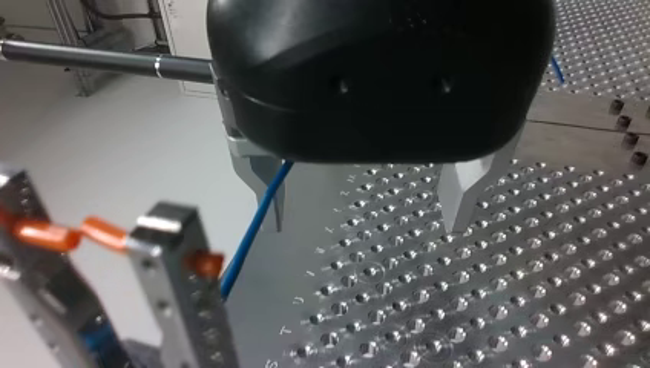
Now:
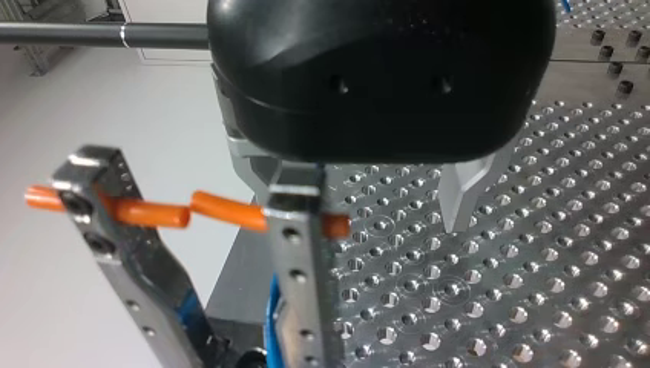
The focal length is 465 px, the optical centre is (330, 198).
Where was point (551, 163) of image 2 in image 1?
[553, 227]
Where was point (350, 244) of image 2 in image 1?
[337, 287]
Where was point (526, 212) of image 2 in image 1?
[521, 274]
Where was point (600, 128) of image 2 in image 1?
[608, 196]
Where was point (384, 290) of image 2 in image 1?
[364, 338]
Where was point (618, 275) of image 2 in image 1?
[610, 350]
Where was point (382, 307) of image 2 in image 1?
[360, 356]
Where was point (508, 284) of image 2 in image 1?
[492, 346]
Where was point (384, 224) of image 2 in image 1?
[374, 271]
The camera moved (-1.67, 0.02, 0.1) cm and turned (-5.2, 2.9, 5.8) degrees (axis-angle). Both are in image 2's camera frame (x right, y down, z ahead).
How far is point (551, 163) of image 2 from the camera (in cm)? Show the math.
In image 1: (553, 227)
Lens distortion: small
Without the rotation = (553, 227) rotated by (5.2, -2.9, -5.8) degrees = (524, 164)
Parallax in x = 524 − 551 = -27 px
Pixels from centre = 524 − 330 = 194 px
Depth = (focal length × move right − pixels from centre × move ahead) ÷ parallax = (465 × (-1.67) − 194 × 0.1) ÷ (-27) = (-776.55 − 19.4) ÷ (-27) = -795.95 ÷ (-27) = 29.5 cm
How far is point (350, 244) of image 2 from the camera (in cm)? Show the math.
In image 1: (337, 287)
Lens distortion: small
Without the rotation = (337, 287) rotated by (5.2, -2.9, -5.8) degrees = (320, 244)
Parallax in x = 320 − 350 = -30 px
Pixels from centre = 320 − 330 = -10 px
Depth = (focal length × move right − pixels from centre × move ahead) ÷ parallax = (465 × (-1.67) − (-10) × 0.1) ÷ (-30) = (-776.55 − (-1)) ÷ (-30) = -775.55 ÷ (-30) = 25.9 cm
